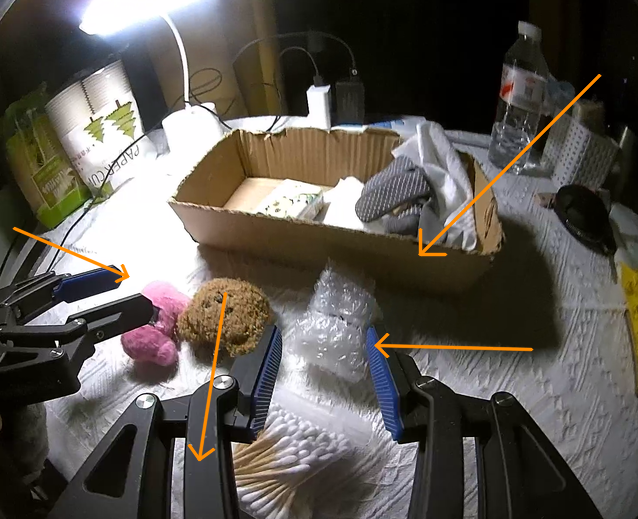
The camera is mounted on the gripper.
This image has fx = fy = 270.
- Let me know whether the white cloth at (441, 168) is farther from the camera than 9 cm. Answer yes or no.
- yes
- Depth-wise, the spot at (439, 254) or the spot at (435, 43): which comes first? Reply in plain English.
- Between the spot at (439, 254) and the spot at (435, 43), the one that comes first in depth is the spot at (439, 254).
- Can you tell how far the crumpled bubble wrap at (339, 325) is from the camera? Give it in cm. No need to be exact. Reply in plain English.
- The crumpled bubble wrap at (339, 325) appears at a camera distance of 16 cm.
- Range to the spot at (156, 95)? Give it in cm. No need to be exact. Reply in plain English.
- The spot at (156, 95) sits 44 cm from the camera.
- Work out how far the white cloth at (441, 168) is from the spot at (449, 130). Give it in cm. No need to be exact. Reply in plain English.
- The distance of the white cloth at (441, 168) from the spot at (449, 130) is about 24 cm.
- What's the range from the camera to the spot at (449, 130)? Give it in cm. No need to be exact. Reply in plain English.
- The estimated depth of the spot at (449, 130) from the camera is 38 cm.
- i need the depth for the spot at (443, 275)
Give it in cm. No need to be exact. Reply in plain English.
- From the lens, the spot at (443, 275) is about 17 cm away.
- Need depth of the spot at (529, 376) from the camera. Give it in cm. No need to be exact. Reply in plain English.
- In camera coordinates, the spot at (529, 376) has a depth of 15 cm.
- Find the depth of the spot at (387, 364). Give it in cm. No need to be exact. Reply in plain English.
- From where the picture was taken, the spot at (387, 364) is about 9 cm away.
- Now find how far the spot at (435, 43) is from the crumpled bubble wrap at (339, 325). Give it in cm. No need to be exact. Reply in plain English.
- The crumpled bubble wrap at (339, 325) and the spot at (435, 43) sit about 54 cm from each other.
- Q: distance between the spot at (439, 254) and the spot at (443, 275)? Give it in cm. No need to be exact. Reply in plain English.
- The real-world distance between the spot at (439, 254) and the spot at (443, 275) is approximately 3 cm.
